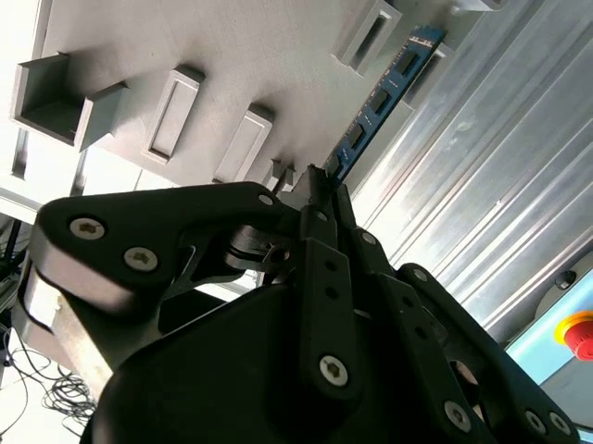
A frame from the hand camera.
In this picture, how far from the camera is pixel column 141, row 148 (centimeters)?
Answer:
23.8
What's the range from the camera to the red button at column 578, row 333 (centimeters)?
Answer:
26.6
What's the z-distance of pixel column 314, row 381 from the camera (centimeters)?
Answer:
6.2
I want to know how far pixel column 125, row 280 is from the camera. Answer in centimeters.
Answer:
7.0
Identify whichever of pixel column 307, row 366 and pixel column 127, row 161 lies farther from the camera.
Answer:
pixel column 127, row 161
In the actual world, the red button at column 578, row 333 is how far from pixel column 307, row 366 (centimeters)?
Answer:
29.3
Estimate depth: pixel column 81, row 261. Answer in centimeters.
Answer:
6.9
